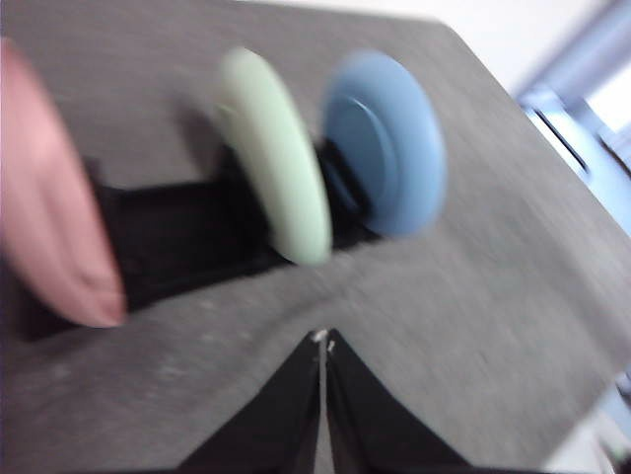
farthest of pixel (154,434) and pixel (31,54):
pixel (31,54)
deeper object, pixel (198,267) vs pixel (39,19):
pixel (39,19)
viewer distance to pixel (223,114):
38.3 centimeters
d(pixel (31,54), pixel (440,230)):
53.5 centimeters
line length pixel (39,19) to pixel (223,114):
32.0 centimeters
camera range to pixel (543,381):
54.6 centimeters
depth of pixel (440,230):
62.3 centimeters
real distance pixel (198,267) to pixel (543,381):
43.0 centimeters
